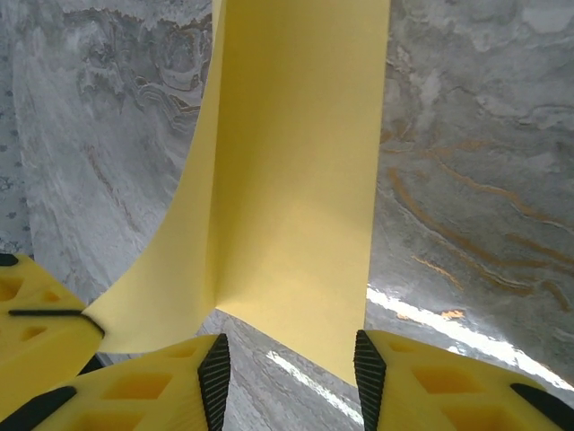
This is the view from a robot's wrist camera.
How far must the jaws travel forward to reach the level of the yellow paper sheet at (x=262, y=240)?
~0.077 m

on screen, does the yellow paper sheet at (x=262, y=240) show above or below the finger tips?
above

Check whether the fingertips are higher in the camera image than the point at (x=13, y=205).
no

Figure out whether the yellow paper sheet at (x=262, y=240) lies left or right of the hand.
left

